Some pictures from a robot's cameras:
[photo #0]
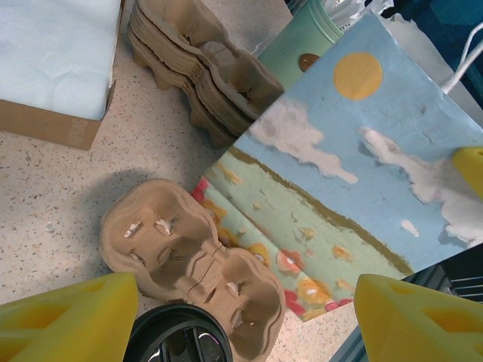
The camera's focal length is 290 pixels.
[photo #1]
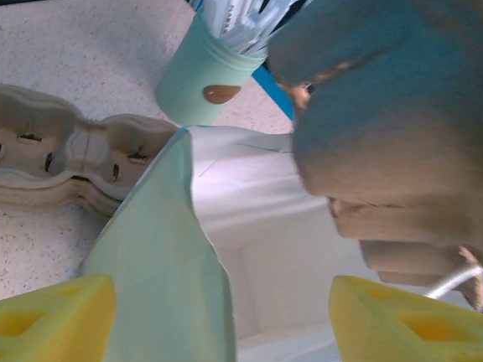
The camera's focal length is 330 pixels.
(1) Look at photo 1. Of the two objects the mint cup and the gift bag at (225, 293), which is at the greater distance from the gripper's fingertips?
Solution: the mint cup
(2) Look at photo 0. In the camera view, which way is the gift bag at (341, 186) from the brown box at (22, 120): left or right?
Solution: right
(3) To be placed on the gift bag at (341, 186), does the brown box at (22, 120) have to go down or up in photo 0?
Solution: down
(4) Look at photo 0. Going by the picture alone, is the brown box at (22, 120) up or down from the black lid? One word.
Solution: up
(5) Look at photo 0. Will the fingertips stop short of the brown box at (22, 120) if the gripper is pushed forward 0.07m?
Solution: yes
